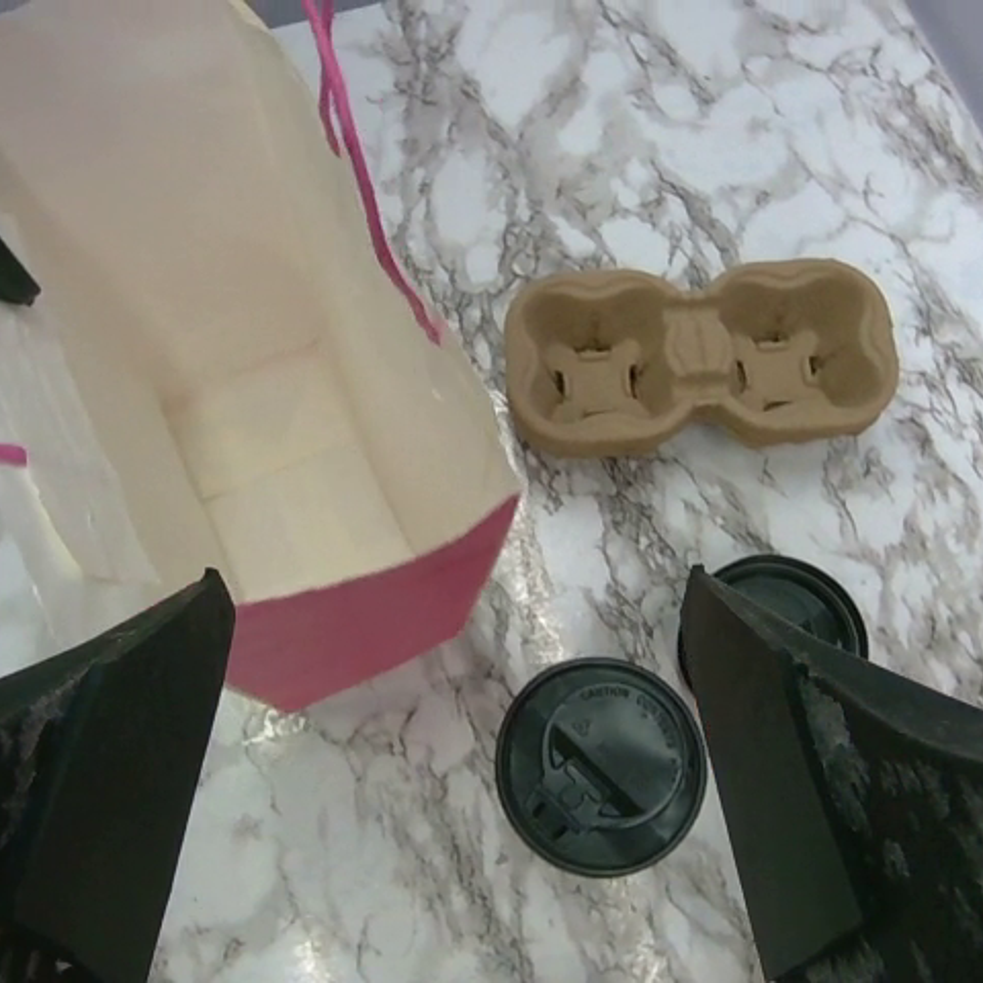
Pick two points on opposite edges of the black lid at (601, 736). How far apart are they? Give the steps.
Actual size ≈ 8.7 cm
Edge pixels: (601, 658), (601, 875)
Size in the image = 875 - 658 = 217 px
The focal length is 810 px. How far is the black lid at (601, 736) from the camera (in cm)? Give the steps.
Distance from the camera = focal length × actual size / size in the image = 810 × 8.7 / 217 = 32.5 cm
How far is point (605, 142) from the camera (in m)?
0.566
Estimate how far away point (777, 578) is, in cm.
43.8
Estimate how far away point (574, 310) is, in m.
0.470
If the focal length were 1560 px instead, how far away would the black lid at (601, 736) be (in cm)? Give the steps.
Distance from the camera = focal length × actual size / size in the image = 1560 × 8.7 / 217 = 62.5 cm
